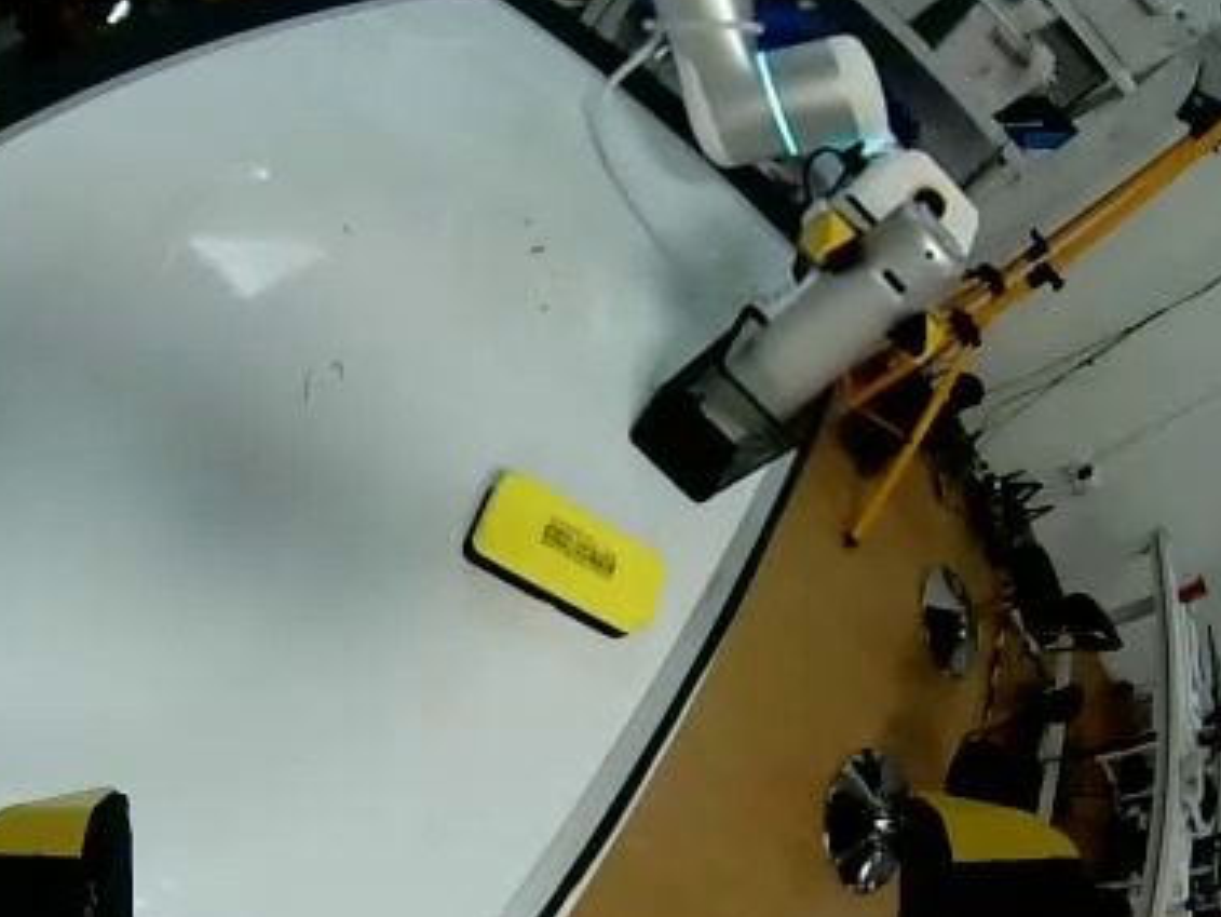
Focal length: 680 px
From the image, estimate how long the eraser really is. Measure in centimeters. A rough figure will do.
I'd guess 12 centimeters.
